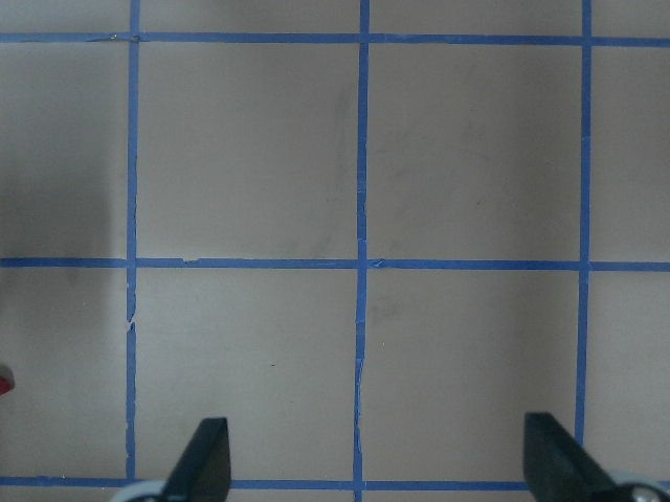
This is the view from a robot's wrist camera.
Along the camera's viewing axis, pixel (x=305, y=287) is 51.6 cm out.
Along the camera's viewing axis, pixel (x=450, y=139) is 51.2 cm out.
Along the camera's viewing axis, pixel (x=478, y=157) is 51.3 cm out.
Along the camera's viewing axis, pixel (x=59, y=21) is 50.6 cm out.
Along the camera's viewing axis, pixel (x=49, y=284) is 51.3 cm out.
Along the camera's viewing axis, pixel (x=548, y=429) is 13.2 cm out.
